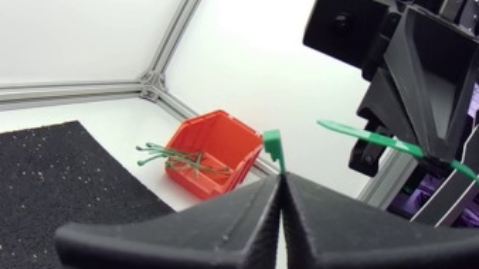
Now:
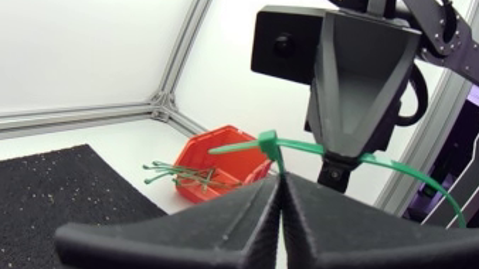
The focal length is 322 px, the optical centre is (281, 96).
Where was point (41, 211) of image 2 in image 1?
[31, 190]
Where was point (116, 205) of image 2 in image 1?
[107, 186]
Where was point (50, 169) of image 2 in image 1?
[40, 145]
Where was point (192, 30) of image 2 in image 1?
[188, 11]
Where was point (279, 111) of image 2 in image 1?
[273, 99]
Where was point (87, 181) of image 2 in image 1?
[77, 160]
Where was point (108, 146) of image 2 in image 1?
[98, 124]
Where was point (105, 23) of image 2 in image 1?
out of view
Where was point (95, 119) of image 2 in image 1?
[85, 95]
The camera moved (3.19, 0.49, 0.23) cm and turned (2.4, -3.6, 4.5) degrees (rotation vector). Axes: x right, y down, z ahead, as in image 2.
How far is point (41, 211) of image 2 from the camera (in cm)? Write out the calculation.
In image 1: (31, 190)
Lens distortion: too large to triangulate
Depth by eye: about 35.8 cm
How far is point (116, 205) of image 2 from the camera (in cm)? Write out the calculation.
In image 1: (107, 186)
Lens distortion: too large to triangulate
Depth by eye: about 47.2 cm
